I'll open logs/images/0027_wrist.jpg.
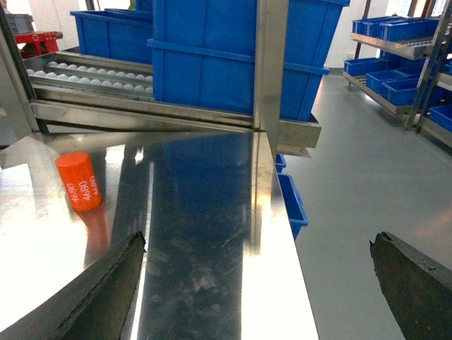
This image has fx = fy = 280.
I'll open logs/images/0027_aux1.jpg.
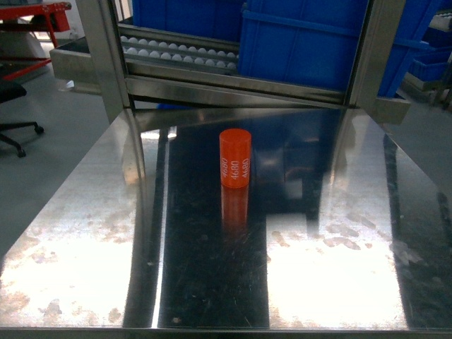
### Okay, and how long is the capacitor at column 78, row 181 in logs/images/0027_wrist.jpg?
about 9.4 centimetres

